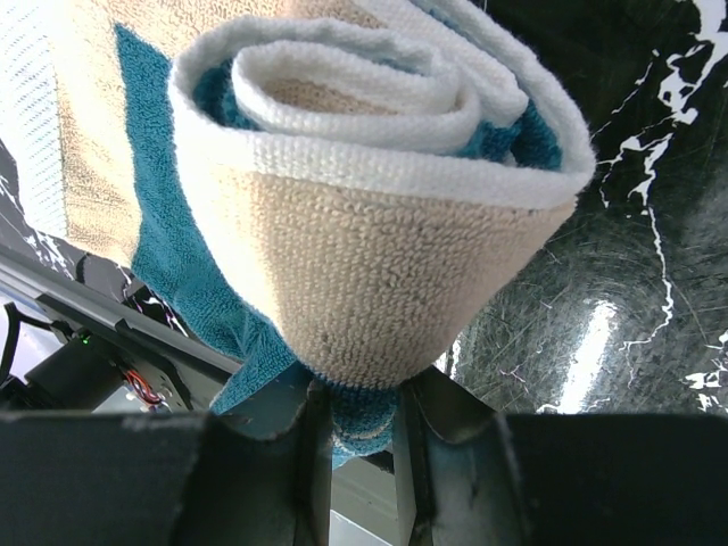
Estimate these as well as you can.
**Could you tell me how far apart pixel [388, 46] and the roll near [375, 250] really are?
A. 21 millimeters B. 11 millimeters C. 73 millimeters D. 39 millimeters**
D

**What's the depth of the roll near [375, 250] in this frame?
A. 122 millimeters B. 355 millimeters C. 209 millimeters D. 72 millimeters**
D

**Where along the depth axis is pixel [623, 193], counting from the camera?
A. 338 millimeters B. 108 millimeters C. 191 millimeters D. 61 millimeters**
B

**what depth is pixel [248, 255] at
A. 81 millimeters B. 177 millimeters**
A

